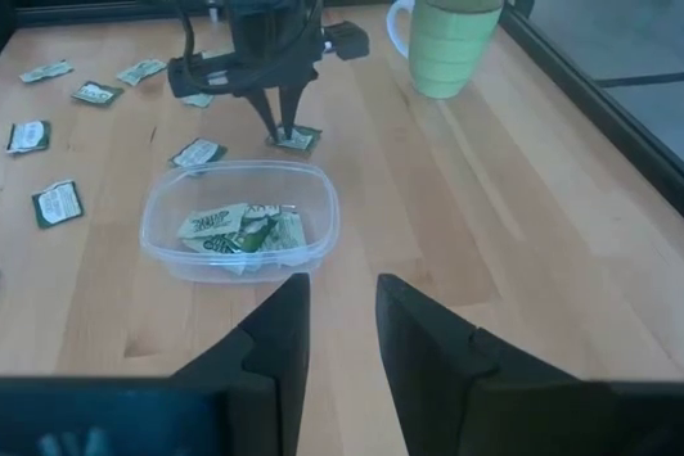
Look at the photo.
the green mug at (451, 45) gripper-relative location: 143 millimeters to the right / 84 millimeters up / 371 millimeters forward
